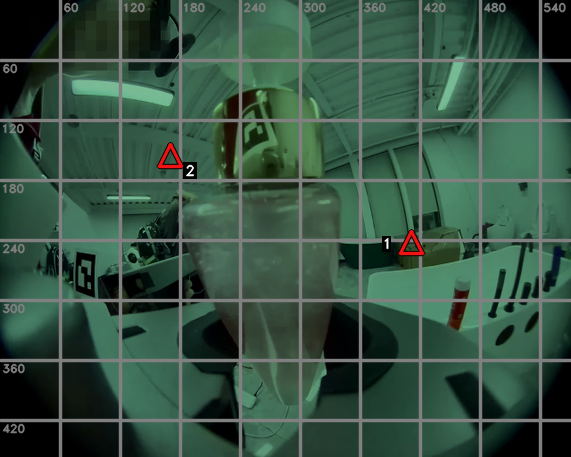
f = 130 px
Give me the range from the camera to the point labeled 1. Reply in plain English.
I'd say 1.94m.
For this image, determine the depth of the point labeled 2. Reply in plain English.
It's roughly 2.11m from the lens.
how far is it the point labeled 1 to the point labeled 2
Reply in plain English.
They're about 5.04m apart.
